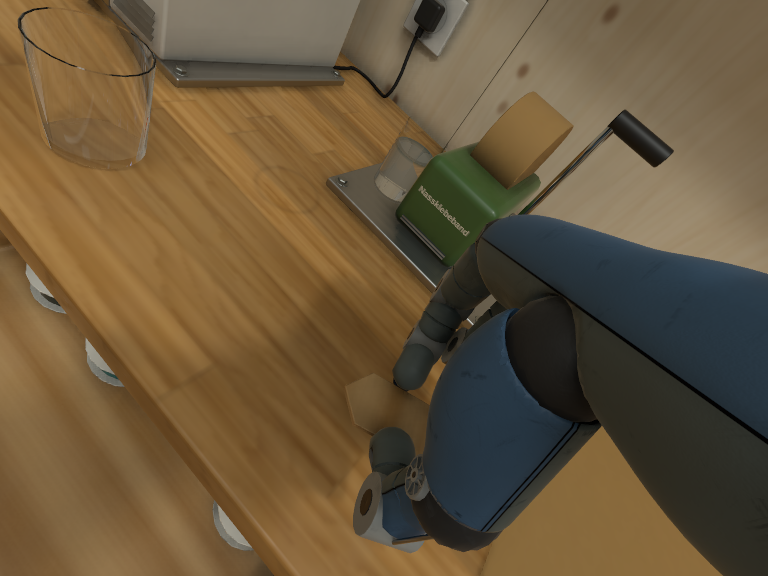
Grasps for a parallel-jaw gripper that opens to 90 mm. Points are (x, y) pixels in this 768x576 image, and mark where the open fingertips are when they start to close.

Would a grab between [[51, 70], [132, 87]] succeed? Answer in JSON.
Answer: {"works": false, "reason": "too_narrow"}

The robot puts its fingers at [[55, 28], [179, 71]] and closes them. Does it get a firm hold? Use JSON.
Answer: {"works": false, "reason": "misses"}

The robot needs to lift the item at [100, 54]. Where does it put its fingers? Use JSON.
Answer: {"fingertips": [[14, 62], [160, 95]]}

